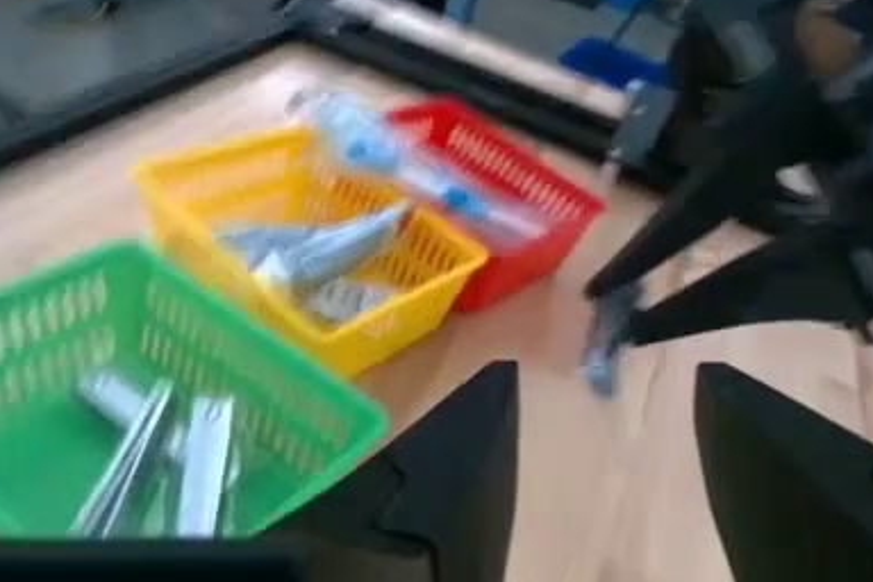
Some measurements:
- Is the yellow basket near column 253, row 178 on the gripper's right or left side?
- Compared with the jaws, the yellow basket near column 253, row 178 is off to the left.
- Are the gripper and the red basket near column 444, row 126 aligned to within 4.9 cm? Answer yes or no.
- No
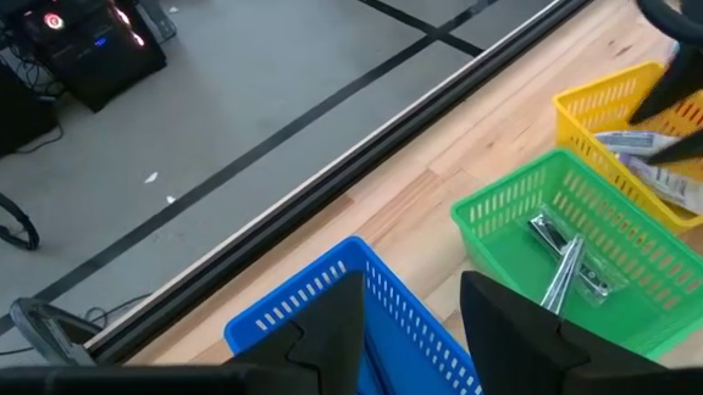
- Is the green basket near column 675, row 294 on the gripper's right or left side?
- Compared with the jaws, the green basket near column 675, row 294 is off to the right.
